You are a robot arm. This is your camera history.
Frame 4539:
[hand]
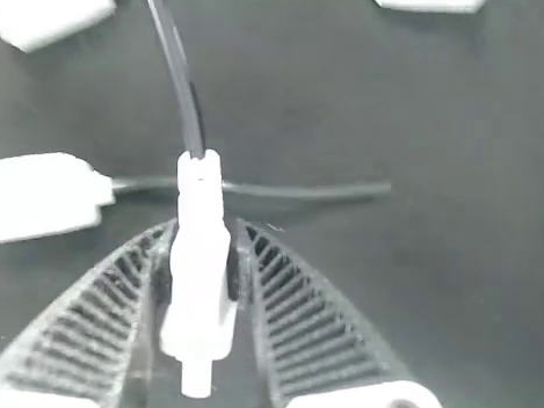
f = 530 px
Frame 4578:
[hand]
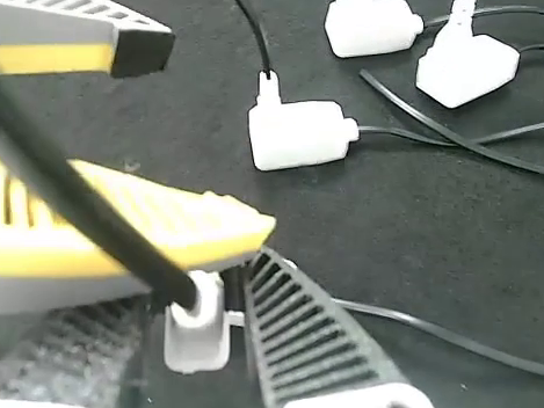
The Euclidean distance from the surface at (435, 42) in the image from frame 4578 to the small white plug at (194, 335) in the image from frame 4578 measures 270mm.
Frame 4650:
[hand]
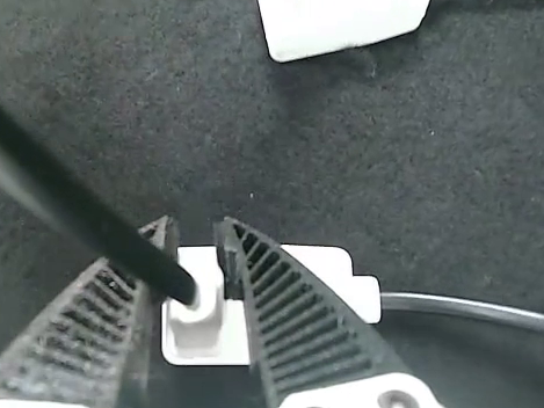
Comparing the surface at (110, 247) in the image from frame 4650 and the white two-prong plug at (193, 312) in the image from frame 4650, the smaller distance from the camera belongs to the surface at (110, 247) in the image from frame 4650.
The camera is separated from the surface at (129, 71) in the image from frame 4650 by 170mm.
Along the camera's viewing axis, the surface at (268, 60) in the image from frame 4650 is 170mm out.
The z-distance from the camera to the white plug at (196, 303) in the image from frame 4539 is 120mm.
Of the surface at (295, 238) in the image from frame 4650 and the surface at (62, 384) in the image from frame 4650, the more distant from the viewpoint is the surface at (295, 238) in the image from frame 4650.
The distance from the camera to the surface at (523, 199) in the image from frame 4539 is 249mm.
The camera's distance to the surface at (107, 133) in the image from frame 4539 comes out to 233mm.
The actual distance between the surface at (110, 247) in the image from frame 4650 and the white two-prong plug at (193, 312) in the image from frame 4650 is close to 43mm.
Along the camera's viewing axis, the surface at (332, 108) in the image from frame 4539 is 245mm out.
